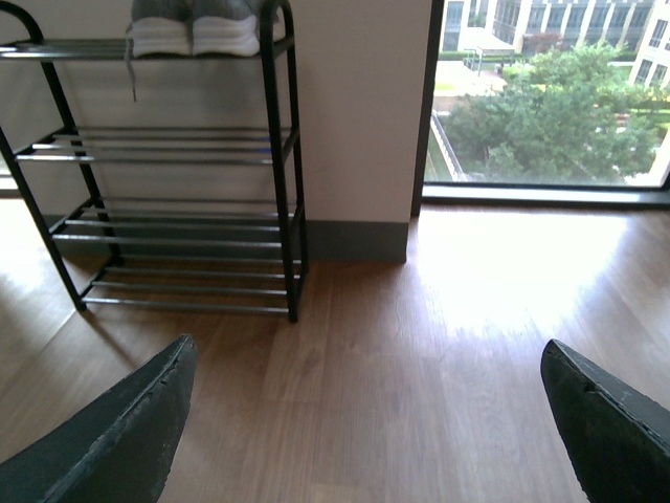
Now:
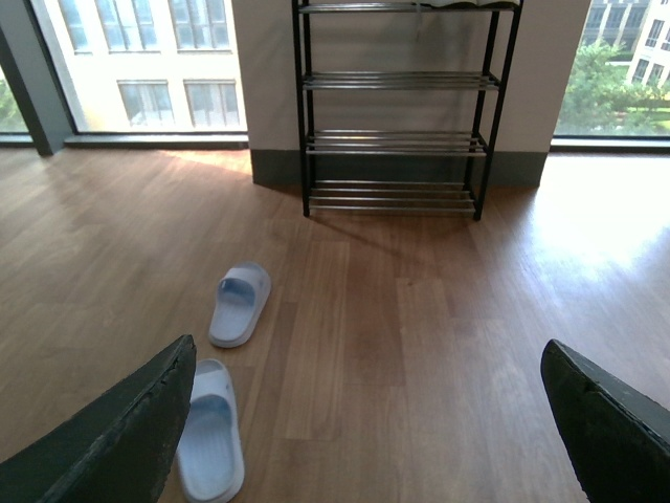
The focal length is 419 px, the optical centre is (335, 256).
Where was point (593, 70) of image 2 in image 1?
[594, 71]
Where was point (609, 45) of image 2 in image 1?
[611, 45]
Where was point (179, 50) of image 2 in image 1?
hidden
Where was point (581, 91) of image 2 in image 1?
[579, 94]
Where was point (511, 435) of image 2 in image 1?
[508, 436]
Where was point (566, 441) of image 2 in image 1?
on the gripper
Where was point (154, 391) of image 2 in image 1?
on the gripper
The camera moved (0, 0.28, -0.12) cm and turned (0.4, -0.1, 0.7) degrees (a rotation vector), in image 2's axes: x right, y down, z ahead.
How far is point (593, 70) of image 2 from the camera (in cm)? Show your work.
Match in image 1: (594, 71)
Lens distortion: small
With the camera's turn undone = (594, 71) rotated by (-0.4, 0.1, -0.7) degrees = (592, 71)
Disparity in x = 592 − 593 = -1 px, too small to triangulate
Estimated depth ≈ 149.7 cm
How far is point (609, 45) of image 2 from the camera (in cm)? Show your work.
Match in image 1: (611, 45)
Lens distortion: small
With the camera's turn undone = (611, 45) rotated by (-0.4, 0.1, -0.7) degrees = (609, 45)
Disparity in x = 609 − 609 = 0 px, too small to triangulate
Estimated depth ≈ 145.3 cm
